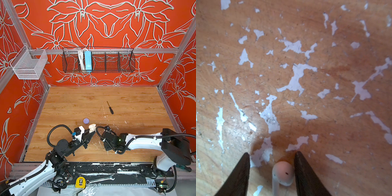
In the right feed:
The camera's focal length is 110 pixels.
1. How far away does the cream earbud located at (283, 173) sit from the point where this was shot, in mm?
93 millimeters.
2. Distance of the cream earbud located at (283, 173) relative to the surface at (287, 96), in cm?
6.0 centimeters.
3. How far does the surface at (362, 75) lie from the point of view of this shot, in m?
0.102 meters.
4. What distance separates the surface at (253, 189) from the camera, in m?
0.100 meters.
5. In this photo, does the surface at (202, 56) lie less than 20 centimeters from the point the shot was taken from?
Yes.
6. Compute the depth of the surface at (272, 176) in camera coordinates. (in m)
0.098 meters.
